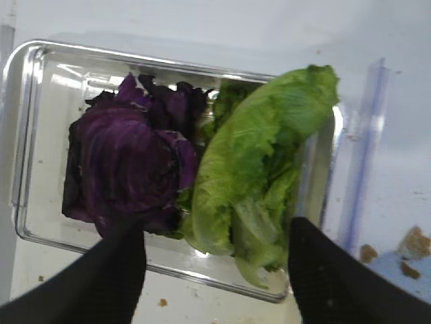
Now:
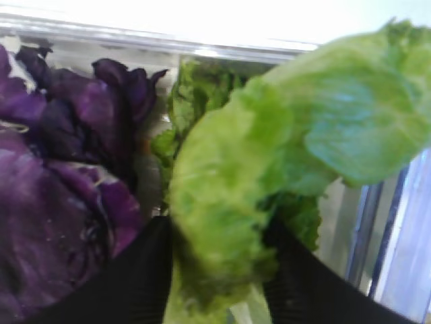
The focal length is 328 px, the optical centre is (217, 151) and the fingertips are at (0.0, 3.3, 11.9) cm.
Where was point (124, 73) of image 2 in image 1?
[191, 89]
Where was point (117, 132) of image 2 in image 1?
[185, 119]
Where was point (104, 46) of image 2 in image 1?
[181, 75]
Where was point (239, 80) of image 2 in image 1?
[249, 92]
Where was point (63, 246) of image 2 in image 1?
[156, 172]
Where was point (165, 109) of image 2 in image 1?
[210, 110]
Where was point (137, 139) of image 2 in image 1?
[194, 126]
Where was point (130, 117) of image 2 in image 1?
[192, 113]
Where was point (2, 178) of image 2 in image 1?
[130, 135]
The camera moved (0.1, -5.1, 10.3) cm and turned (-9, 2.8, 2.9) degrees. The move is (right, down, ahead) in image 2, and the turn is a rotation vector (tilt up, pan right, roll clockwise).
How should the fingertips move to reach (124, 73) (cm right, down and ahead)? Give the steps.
In image 1: (191, 89)
Lens distortion: small
Without the rotation = (191, 89) rotated by (9, -2.8, -2.9) degrees = (169, 35)
Parallax in x = 169 − 124 = 45 px
Pixels from centre = 169 − 217 = -48 px
Depth = (focal length × move right − pixels from centre × move ahead) / parallax = (328 × 0.1 − (-48) × 10.3) / 45 = (32.8 − (-494.4)) / 45 = 527.2 / 45 = 11.7 cm
Right of the camera = (x − centre x) × depth / focal length = (124 − 217) × 11.7 / 328 = -3.3 cm
Down from the camera = (y − centre y) × depth / focal length = (73 − 151) × 11.7 / 328 = -2.8 cm
From the fingertips = (right, down, depth) − fingertips = (-3.3, -2.8, 11.7) − (0.0, 3.3, 11.9) = (-3.3, -6.1, -0.2) cm
Between the fingers? no
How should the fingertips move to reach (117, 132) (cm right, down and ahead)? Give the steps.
In image 1: (185, 119)
Lens distortion: small
Without the rotation = (185, 119) rotated by (9, -2.8, -2.9) degrees = (165, 68)
Parallax in y = 68 − 132 = -64 px
Pixels from centre = 68 − 151 = -83 px
Depth = (focal length × move down − pixels from centre × move ahead) / parallax = (328 × (-5.1) − (-83) × 10.3) / (-64) = (-1672.8 − (-854.9)) / (-64) = -817.9 / (-64) = 12.8 cm
Right of the camera = (x − centre x) × depth / focal length = (117 − 217) × 12.8 / 328 = -3.9 cm
Down from the camera = (y − centre y) × depth / focal length = (132 − 151) × 12.8 / 328 = -0.7 cm
From the fingertips = (right, down, depth) − fingertips = (-3.9, -0.7, 12.8) − (0.0, 3.3, 11.9) = (-3.9, -4.0, 0.9) cm
Between the fingers? no
